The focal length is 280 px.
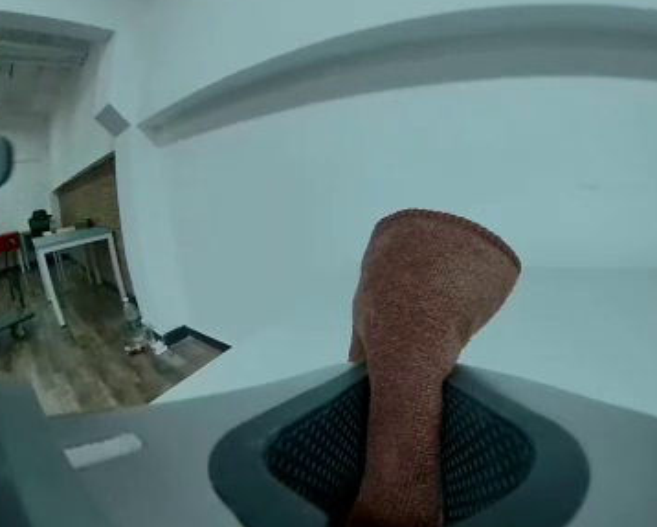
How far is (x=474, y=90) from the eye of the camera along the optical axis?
2.095 ft

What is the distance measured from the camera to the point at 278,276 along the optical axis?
130.1cm

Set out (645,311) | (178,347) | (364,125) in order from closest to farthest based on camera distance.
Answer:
(645,311) → (364,125) → (178,347)

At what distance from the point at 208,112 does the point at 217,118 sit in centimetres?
9.1

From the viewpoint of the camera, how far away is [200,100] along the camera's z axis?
47.53 inches

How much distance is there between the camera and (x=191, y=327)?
1.983 m

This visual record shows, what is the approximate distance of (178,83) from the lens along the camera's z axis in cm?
116.6

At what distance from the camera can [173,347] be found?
187.3 centimetres

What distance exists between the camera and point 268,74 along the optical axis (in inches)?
38.39

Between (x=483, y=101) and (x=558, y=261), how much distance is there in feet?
1.792

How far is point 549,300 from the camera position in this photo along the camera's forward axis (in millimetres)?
453

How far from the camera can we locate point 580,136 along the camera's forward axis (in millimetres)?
503

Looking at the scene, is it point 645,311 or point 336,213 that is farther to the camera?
point 336,213

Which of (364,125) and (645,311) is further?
(364,125)

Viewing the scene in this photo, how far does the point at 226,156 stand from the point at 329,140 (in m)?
0.589

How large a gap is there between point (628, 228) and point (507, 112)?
0.512 metres

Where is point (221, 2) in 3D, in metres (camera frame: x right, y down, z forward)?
(-0.548, -1.073, 0.919)

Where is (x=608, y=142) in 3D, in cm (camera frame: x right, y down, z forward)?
(74.9, -32.7, 45.8)

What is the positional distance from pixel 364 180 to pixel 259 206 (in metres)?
0.529

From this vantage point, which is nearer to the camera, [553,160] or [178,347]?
[553,160]

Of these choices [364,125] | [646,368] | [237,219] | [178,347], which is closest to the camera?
[646,368]

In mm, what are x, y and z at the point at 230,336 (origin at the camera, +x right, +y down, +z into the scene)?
(-596, 439, 1709)

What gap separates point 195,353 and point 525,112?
83.49 inches
